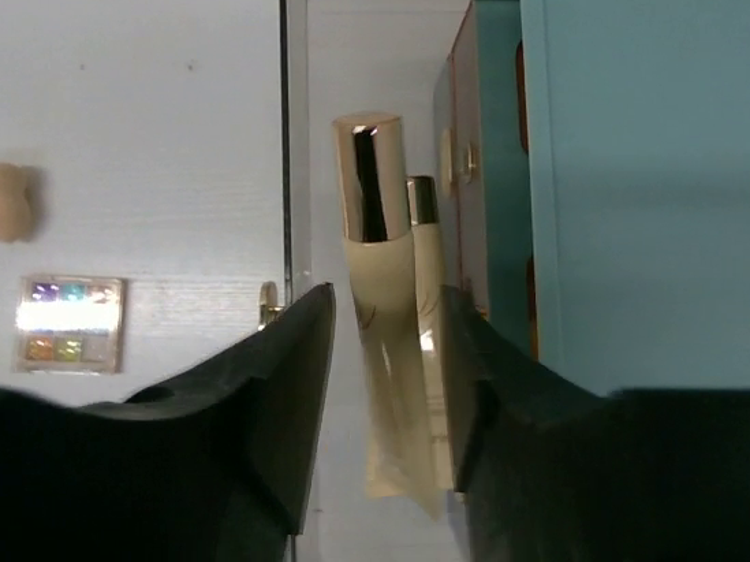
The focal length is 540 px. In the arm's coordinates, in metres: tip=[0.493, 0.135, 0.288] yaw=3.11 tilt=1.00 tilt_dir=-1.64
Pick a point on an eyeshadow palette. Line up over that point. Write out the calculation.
Eyeshadow palette: pixel (70, 316)
Where the gripper would land: (384, 298)
Offset right in the picture ≈ -0.229 m
Offset up in the picture ≈ -0.014 m
Picture right, in the arm's axes = (cos(yaw), sin(yaw)) = (cos(3.11), sin(3.11)) = (-1.000, 0.032)
Picture up, in the arm's axes = (-sin(yaw), cos(yaw)) = (-0.032, -1.000)
Move = offset right × picture right + offset up × picture up = -0.229 × (-1.000, 0.032) + (-0.014) × (-0.032, -1.000) = (0.229, 0.007) m
Target = tip + move = (0.493, 0.135) + (0.229, 0.007) = (0.722, 0.142) m
Distance to move = √(0.229² + 0.007²) = 0.229 m
Lined up already (within 0.02 m)? 0.229 ≥ 0.02, so no
